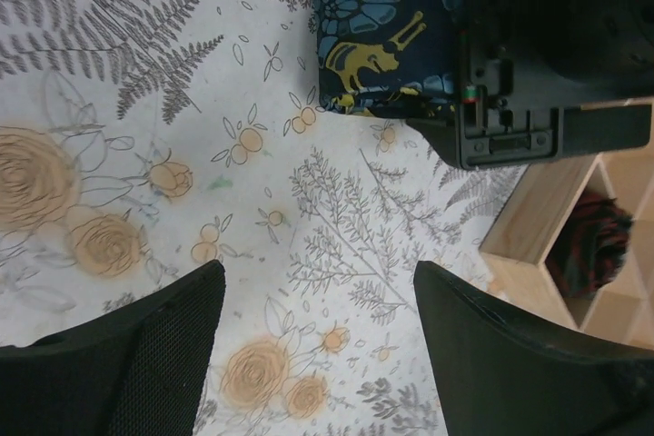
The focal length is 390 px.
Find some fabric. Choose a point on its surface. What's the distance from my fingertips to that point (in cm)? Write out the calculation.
Where the fingertips would meet: at (320, 271), depth ≈ 14.9 cm
Fabric: at (584, 261), depth ≈ 28.6 cm
Forward = object depth - fingertip depth = 28.6 - 14.9 = 13.7 cm
Right of the fingertips ≈ 19.3 cm
Down from the fingertips ≈ 1.0 cm
Total distance = √(forward² + right² + down²) = √(13.7² + 19.3² + 1.0²) = 23.7 cm
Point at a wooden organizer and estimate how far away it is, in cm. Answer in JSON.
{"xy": [643, 312], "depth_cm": 42.9}
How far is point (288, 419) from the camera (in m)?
0.24
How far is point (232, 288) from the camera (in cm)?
20.5
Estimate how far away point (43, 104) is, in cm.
15.0
